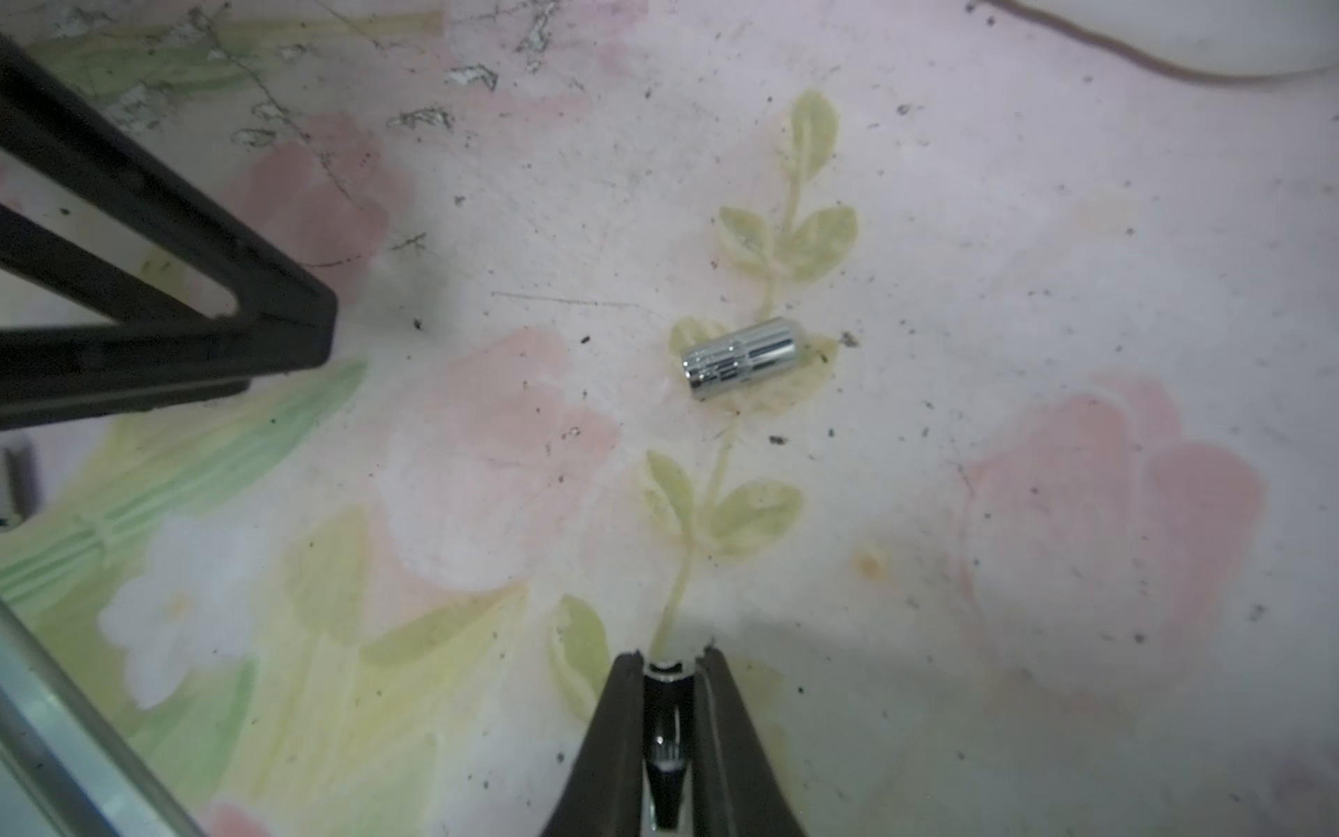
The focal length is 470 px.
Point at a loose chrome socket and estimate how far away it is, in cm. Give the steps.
Location: (743, 358)
Endpoints: (685, 376), (801, 333)
Size in pixels = sqrt((801 - 685)**2 + (376 - 333)**2) = 124 px
Physical size ~ 2.8 cm
Depth = focal length * physical size / size in pixels = 470 * 2.8 / 124 = 10.6 cm
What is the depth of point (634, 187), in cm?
13.0
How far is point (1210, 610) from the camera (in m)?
0.096
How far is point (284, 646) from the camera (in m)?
0.117
